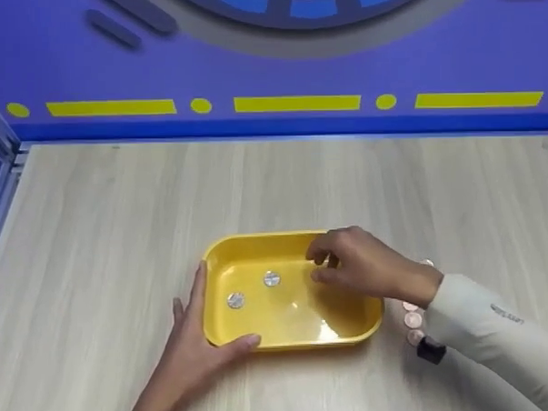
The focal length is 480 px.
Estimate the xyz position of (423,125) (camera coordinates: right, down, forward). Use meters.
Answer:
(0.271, -0.145, 0.860)

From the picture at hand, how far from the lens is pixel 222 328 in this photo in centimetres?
67.6

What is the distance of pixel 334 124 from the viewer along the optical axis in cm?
86.7

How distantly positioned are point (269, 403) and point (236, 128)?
0.470 meters

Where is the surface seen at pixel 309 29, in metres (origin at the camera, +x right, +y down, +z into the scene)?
(0.054, -0.264, 0.722)

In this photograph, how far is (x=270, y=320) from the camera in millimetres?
677

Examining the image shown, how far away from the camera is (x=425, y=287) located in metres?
0.525

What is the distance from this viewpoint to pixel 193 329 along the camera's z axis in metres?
0.601

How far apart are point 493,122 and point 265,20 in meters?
0.454

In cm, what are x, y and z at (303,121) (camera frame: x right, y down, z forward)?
(5.4, -15.0, 86.3)

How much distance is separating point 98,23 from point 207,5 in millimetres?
163

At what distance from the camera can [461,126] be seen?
2.818 ft

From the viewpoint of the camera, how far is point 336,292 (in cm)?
69.1

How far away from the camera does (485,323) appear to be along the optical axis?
48.6cm

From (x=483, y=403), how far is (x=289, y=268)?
1.047ft

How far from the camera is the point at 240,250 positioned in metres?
0.731
